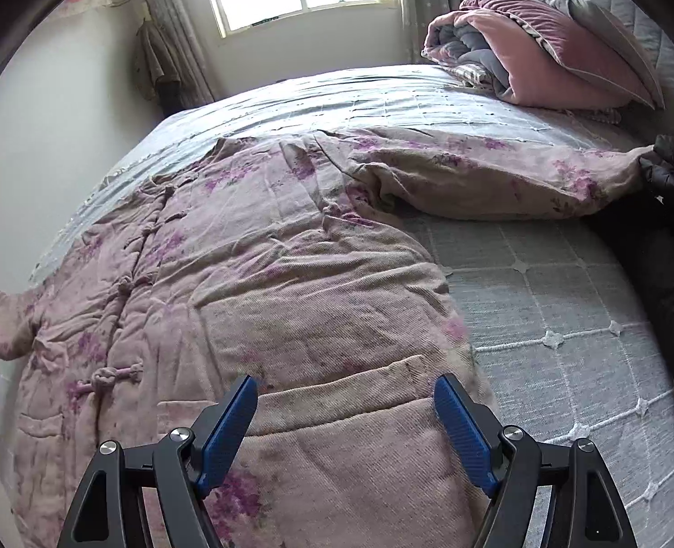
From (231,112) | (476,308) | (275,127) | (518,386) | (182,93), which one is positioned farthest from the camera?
(182,93)

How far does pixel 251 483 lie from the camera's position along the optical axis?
0.10 meters

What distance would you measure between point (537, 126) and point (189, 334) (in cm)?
66.3

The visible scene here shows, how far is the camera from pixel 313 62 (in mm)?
1901

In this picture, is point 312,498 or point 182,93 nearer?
point 312,498

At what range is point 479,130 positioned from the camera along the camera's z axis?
396 millimetres

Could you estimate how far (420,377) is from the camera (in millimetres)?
128

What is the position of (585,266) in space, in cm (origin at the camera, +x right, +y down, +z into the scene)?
(23.5, -1.4, 18.6)

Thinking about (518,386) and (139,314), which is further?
(139,314)

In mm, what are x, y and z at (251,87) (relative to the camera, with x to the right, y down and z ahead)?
(-784, -1719, 2049)

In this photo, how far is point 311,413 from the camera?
4.99 inches

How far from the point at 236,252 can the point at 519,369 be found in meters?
0.23

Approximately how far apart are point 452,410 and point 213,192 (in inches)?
13.47

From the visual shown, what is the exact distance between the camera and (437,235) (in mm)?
239

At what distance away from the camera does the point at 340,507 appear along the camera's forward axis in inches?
3.60

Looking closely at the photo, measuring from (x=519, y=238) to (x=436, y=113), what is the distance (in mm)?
387

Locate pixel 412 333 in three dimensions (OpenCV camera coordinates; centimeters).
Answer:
(4.2, 3.2, 14.7)

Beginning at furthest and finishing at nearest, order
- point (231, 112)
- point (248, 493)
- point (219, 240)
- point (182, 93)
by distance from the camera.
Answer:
point (182, 93) > point (231, 112) > point (219, 240) > point (248, 493)

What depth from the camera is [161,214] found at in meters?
0.34

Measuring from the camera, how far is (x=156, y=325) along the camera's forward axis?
18.1 cm

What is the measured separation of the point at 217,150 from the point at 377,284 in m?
0.41

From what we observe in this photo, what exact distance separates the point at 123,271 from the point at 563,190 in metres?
0.48
